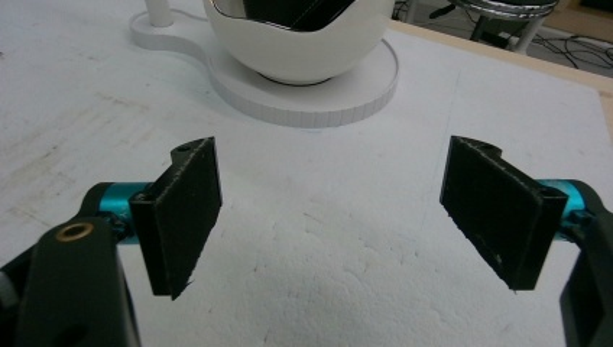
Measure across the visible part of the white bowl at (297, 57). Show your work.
Physical size ≈ 11.0 cm
Edge pixels: (220, 41), (379, 41)
Apparent size = 379 - 220 = 159 px
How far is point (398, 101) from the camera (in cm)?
26.2
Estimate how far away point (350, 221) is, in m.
0.182
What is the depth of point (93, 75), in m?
0.258
